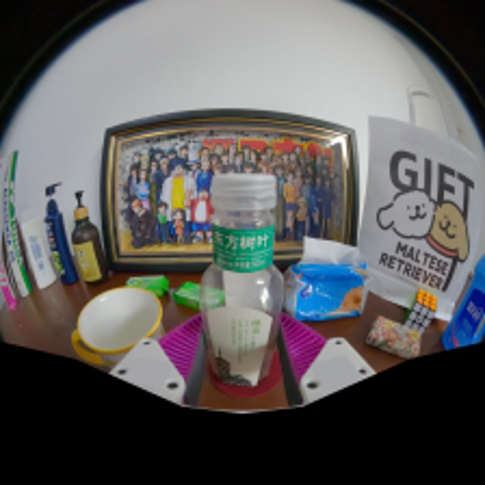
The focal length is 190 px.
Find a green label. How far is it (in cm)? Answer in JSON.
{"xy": [234, 250], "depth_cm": 10.1}
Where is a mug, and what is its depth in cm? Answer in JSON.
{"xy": [115, 321], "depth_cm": 17.0}
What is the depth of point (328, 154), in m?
0.38
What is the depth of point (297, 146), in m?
0.37
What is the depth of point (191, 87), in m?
0.33
